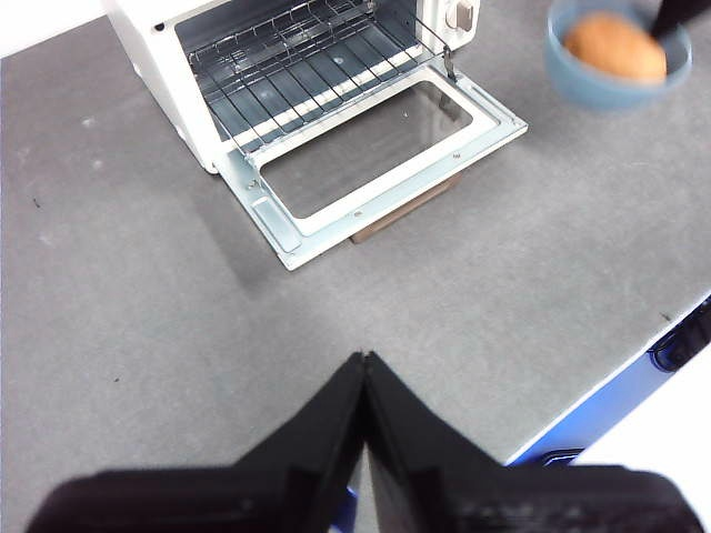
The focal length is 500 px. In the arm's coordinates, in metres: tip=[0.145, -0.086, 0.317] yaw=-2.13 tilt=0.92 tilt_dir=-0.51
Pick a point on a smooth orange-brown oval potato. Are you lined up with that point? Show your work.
Smooth orange-brown oval potato: at (606, 41)
Going straight down, the gripper lands at: (392, 521)
Offset right in the image ≈ 0.181 m
Offset up in the image ≈ 0.322 m
Image right, in the arm's axes = (cos(yaw), sin(yaw)) = (cos(-2.13), sin(-2.13)) = (-0.531, -0.848)
Image up, in the arm's axes = (-sin(yaw), cos(yaw)) = (0.848, -0.531)
Move = offset right · image right + offset up · image up = 0.181 · (-0.531, -0.848) + 0.322 · (0.848, -0.531) = (0.177, -0.324) m
Goal = tip + move = (0.145, -0.086) + (0.177, -0.324) = (0.322, -0.410) m
Distance to move = √(0.177² + (-0.324)²) = 0.369 m
Lined up (within 0.02 m)? 0.369 ≥ 0.02, so no
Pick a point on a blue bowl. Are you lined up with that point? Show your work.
Blue bowl: at (581, 83)
Going straight down, the gripper lands at: (392, 521)
Offset right in the image ≈ 0.165 m
Offset up in the image ≈ 0.304 m
Image right, in the arm's axes = (cos(yaw), sin(yaw)) = (cos(-2.13), sin(-2.13)) = (-0.531, -0.848)
Image up, in the arm's axes = (-sin(yaw), cos(yaw)) = (0.848, -0.531)
Move = offset right · image right + offset up · image up = 0.165 · (-0.531, -0.848) + 0.304 · (0.848, -0.531) = (0.170, -0.301) m
Goal = tip + move = (0.145, -0.086) + (0.170, -0.301) = (0.315, -0.387) m
Distance to move = √(0.170² + (-0.301)²) = 0.346 m
Lined up (within 0.02 m)? 0.346 ≥ 0.02, so no
